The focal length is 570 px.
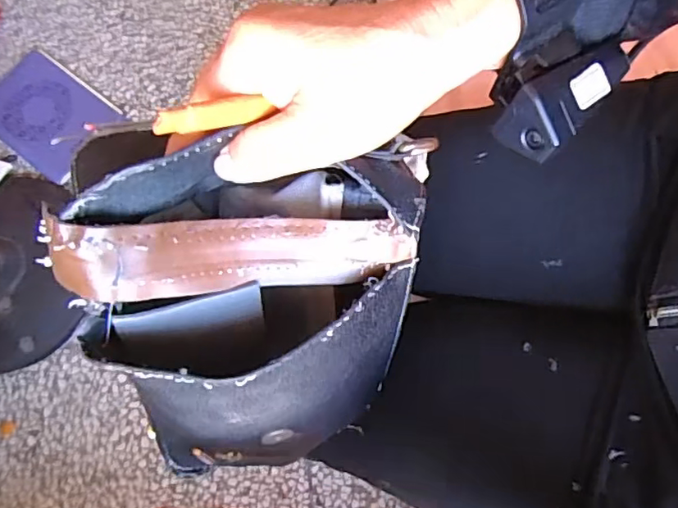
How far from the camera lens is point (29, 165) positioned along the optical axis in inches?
43.21

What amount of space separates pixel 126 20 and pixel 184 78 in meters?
0.193

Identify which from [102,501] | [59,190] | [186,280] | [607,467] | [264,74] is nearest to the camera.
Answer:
[264,74]

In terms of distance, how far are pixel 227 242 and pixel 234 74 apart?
3.04 inches

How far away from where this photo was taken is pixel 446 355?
433mm

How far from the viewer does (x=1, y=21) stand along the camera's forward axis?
1182 mm

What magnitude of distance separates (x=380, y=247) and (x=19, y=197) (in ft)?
3.312

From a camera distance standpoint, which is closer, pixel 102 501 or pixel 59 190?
pixel 102 501

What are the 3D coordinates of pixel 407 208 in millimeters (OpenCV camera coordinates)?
(33, -22, 273)

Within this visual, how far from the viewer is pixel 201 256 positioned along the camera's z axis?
0.260 metres

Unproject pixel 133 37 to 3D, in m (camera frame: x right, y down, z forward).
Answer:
(-0.405, -0.428, 1.153)

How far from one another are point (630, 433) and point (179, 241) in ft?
0.992

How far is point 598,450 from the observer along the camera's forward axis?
36.4 cm

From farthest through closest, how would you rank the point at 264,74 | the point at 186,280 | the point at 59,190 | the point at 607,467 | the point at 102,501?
the point at 59,190 > the point at 102,501 > the point at 607,467 > the point at 186,280 > the point at 264,74

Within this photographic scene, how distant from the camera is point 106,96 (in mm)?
1124

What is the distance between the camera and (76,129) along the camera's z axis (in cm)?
110.5

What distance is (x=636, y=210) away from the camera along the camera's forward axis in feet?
1.319

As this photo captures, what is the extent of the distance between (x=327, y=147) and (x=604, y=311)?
294 millimetres

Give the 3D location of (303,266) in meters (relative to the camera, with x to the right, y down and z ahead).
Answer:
(-0.017, 0.006, 0.275)

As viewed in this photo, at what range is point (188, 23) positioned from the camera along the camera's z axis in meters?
1.147

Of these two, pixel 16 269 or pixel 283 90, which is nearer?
pixel 283 90

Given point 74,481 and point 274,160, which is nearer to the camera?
point 274,160
